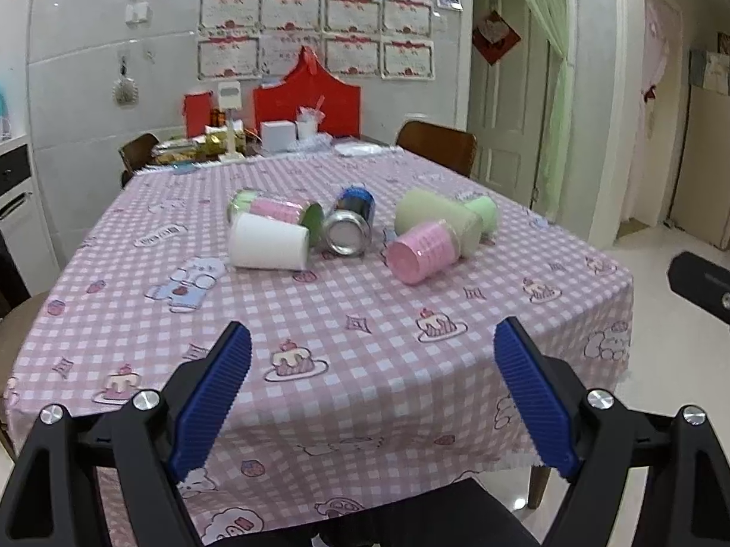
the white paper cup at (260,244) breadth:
6.0 cm
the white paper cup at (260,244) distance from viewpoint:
41.2 cm
